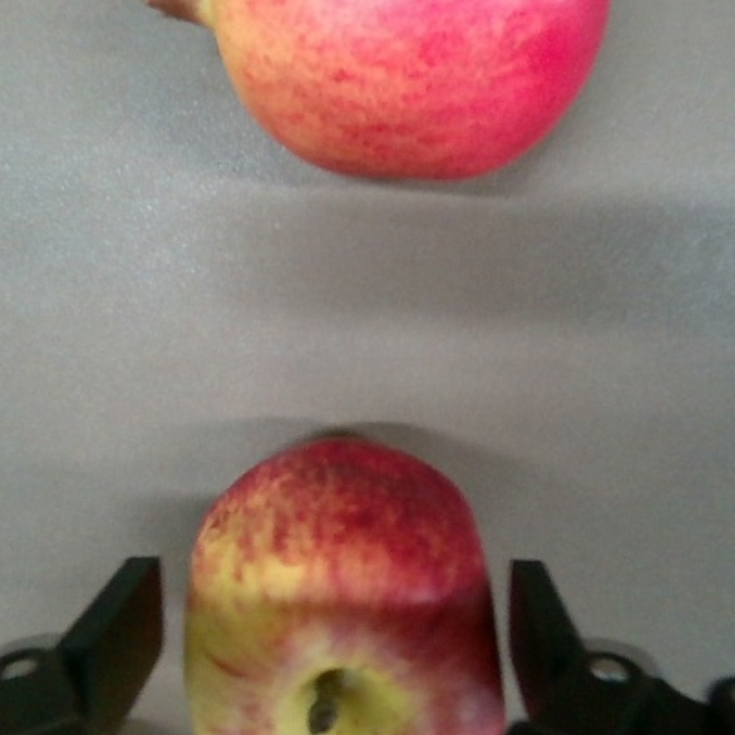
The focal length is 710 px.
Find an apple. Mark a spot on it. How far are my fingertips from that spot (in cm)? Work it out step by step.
Where the fingertips would meet: pixel (334, 608), depth ~ 16.4 cm
Apple: pixel (342, 651), depth ~ 12.5 cm
Forward = object depth - fingertip depth = 12.5 - 16.4 = -3.9 cm
Right of the fingertips ~ 0.4 cm
Down from the fingertips ~ -0.7 cm
Straight-line distance = sqrt(forward**2 + right**2 + down**2) = sqrt((-3.9)**2 + 0.4**2 + (-0.7)**2) = 4.0 cm
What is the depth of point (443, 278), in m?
0.18
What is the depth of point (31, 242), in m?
0.18
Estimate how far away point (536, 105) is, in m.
0.12
